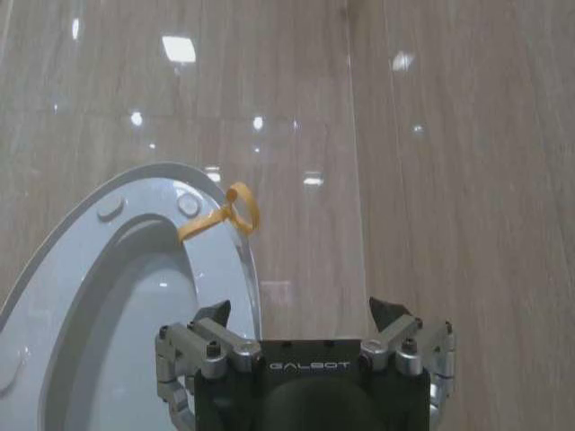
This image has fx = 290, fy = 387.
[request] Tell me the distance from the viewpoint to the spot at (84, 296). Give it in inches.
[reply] 17.5 in
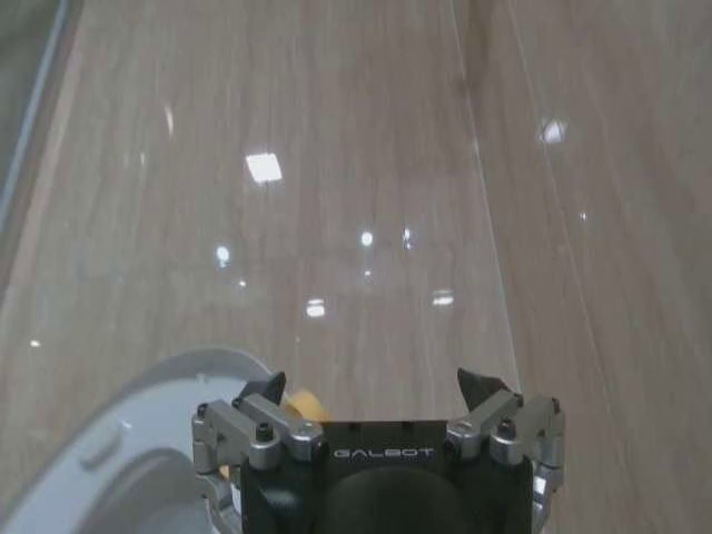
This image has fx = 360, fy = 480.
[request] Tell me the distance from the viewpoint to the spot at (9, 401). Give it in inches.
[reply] 27.6 in
